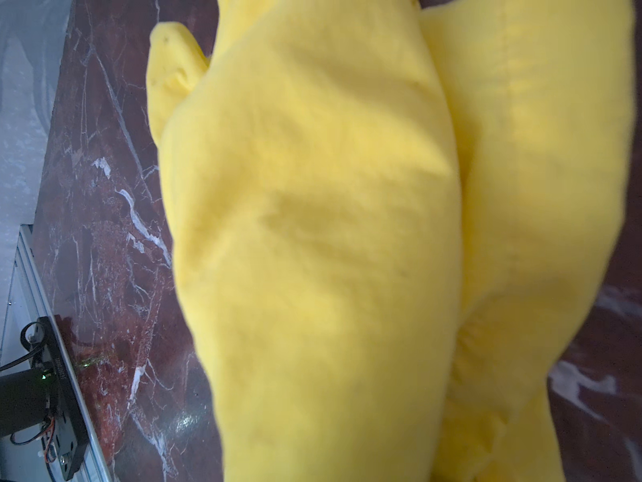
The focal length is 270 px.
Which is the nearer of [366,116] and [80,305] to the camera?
[366,116]

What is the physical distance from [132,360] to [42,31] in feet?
1.589

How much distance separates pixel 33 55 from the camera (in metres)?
0.406

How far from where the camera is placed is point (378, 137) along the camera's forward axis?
0.064 meters

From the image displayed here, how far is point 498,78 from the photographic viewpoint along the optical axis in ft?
0.238

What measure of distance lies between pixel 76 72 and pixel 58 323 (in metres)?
0.312

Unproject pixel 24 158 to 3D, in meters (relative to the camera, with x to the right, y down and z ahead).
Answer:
(-0.502, -0.131, 0.454)

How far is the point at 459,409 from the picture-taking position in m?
0.077

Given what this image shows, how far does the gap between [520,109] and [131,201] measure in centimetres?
29.6

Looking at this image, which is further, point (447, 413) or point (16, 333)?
point (16, 333)

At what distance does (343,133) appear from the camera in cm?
6.5

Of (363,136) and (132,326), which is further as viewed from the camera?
(132,326)

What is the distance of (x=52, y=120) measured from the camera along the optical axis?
397 mm

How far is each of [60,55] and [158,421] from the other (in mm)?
595

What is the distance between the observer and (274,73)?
0.067m

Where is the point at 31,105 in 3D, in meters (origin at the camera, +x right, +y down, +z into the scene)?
(-0.463, -0.202, 0.429)

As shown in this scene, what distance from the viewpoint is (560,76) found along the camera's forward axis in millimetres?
68
